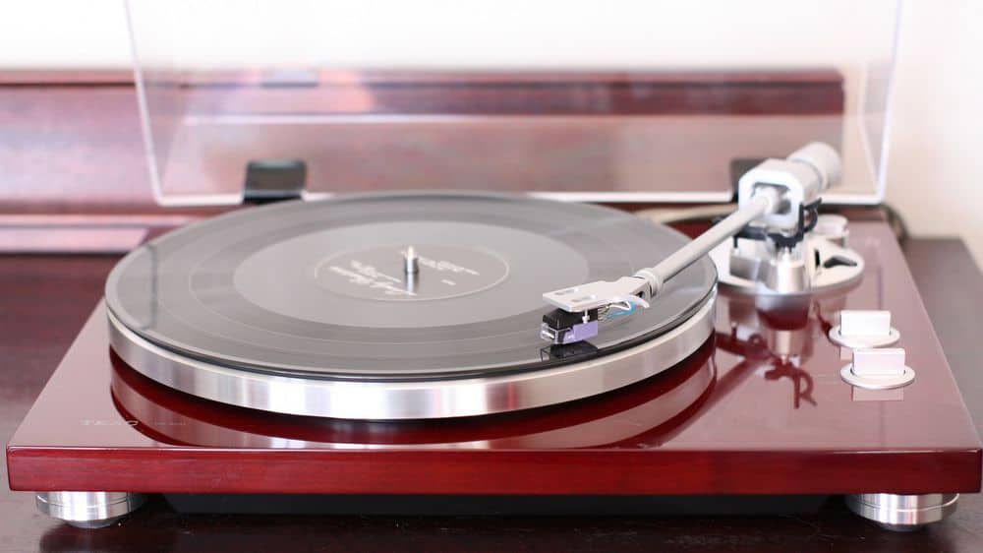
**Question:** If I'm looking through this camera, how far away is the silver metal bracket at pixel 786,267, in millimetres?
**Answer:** 1027 mm

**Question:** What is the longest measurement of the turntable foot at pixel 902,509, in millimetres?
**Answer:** 47 mm

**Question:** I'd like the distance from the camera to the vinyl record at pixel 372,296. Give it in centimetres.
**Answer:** 98.1 cm

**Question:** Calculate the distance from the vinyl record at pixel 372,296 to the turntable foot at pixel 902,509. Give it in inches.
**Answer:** 10.9 in

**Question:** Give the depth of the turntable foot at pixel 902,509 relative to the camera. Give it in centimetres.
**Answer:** 86.7 cm

